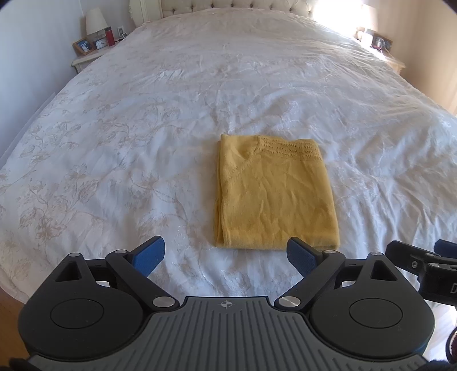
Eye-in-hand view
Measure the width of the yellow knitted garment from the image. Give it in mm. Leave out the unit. 205
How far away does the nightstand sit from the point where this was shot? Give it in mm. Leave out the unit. 1232
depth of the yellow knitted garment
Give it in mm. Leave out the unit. 353
